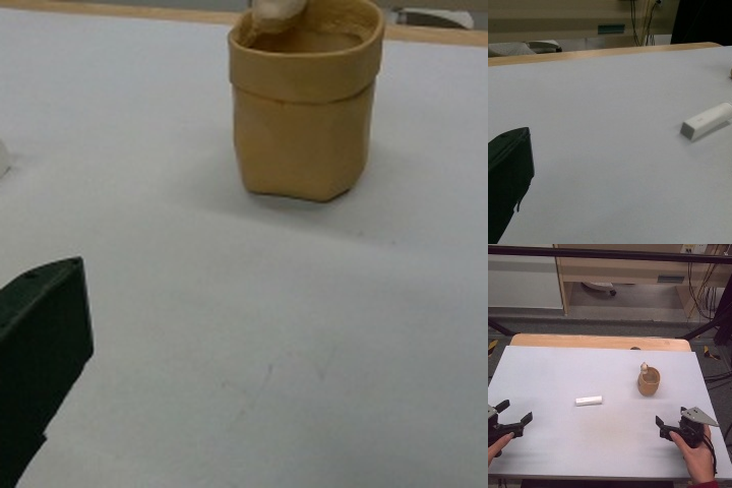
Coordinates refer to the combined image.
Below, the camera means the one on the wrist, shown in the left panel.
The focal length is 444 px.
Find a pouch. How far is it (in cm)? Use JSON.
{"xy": [308, 106], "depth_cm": 18.1}
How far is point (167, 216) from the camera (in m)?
0.22
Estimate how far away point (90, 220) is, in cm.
22.2
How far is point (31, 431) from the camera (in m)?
0.07
